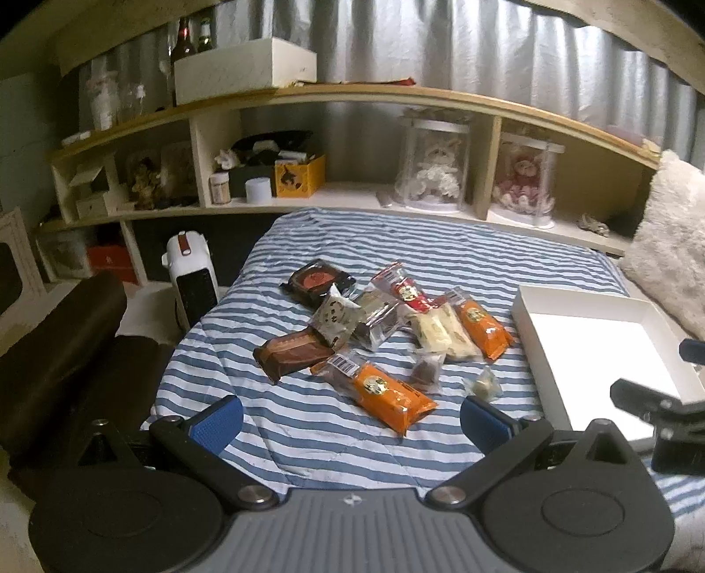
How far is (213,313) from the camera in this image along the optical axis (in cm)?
43.4

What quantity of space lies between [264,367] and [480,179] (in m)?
0.625

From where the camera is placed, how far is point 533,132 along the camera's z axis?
0.577 meters

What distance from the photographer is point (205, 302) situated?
0.658 metres

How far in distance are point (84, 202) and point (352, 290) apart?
3.454 feet

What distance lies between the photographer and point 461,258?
0.571 m

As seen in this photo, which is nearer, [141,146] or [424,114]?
[424,114]

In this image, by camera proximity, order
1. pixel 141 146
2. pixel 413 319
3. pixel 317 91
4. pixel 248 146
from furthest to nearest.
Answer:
pixel 141 146 → pixel 248 146 → pixel 317 91 → pixel 413 319

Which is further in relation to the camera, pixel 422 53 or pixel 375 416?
pixel 422 53

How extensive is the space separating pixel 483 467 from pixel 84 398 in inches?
24.67

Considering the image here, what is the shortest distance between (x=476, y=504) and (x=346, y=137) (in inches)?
40.04

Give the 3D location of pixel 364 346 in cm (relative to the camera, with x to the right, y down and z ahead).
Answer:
(1.6, 3.0, 40.3)

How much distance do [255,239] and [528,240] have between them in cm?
68.0

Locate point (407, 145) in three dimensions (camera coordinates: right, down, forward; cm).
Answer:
(12.5, -39.2, 65.1)

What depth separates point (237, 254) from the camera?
866 millimetres

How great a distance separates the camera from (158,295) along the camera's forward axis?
0.915 metres

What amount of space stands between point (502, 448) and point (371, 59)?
3.373 ft

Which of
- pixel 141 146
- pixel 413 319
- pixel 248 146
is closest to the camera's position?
pixel 413 319

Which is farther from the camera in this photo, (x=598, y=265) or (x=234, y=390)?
(x=598, y=265)

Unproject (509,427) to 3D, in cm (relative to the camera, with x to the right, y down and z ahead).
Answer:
(5.3, 3.5, 9.7)

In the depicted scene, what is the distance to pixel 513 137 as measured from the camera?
594 mm

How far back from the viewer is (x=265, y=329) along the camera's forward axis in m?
0.401

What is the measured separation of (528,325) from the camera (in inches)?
15.90
